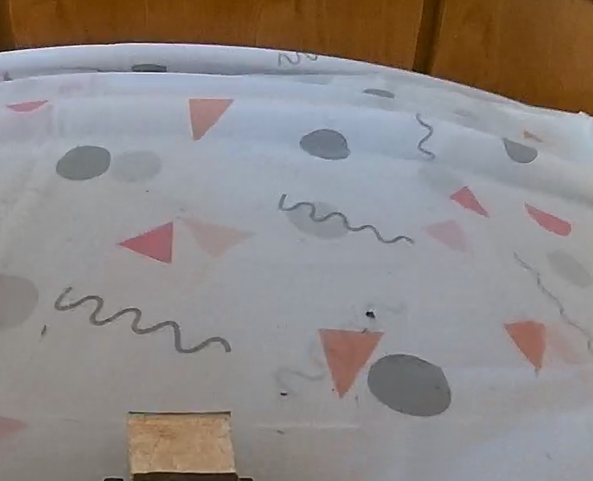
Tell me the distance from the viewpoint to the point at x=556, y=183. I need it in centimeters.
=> 31.9
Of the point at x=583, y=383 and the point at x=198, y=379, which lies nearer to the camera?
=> point at x=198, y=379
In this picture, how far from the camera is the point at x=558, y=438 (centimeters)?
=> 15.2
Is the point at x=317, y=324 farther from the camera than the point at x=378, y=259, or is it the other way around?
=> point at x=378, y=259
